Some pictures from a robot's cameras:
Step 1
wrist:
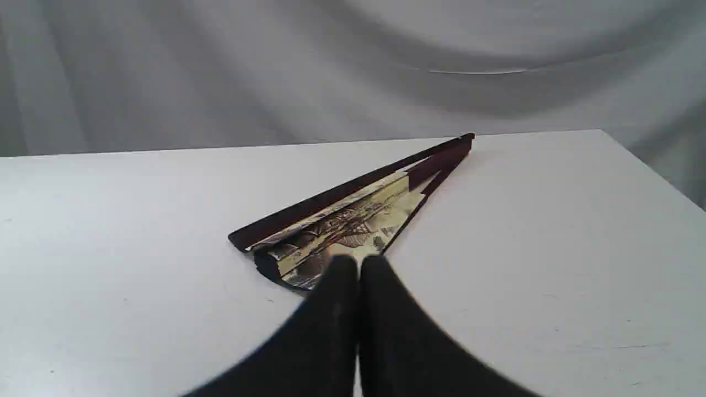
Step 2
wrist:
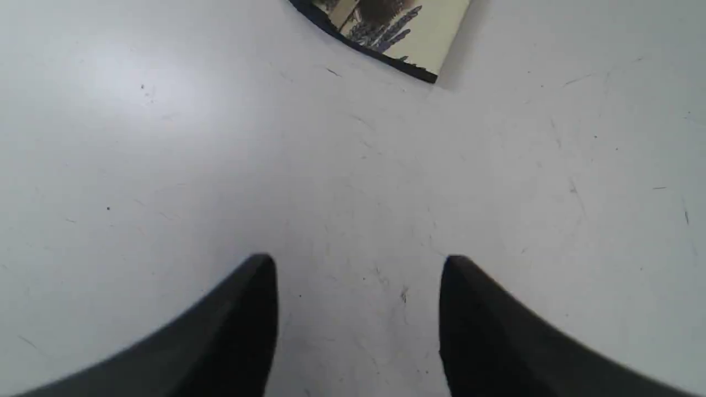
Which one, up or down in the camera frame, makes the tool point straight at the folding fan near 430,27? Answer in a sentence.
Going by the hand-eye camera, the hand must shift toward the folding fan near 430,27 up.
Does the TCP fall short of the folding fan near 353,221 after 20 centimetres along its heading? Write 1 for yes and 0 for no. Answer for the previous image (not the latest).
1
